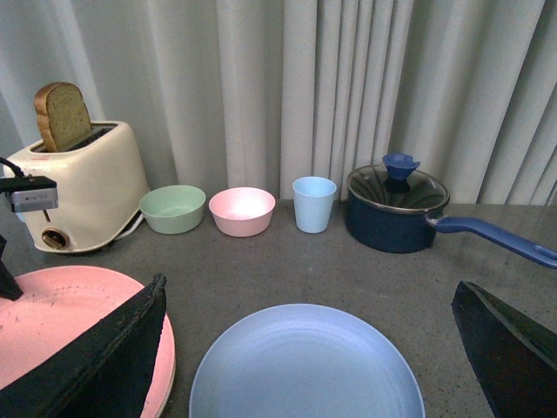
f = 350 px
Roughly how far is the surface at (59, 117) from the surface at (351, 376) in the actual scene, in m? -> 0.548 m.
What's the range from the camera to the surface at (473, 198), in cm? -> 69.0 cm.
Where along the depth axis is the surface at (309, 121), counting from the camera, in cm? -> 61.9 cm.
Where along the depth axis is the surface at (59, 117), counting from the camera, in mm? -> 528 mm.
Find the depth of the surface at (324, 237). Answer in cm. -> 59.9 cm.
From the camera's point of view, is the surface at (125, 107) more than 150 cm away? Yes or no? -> No.
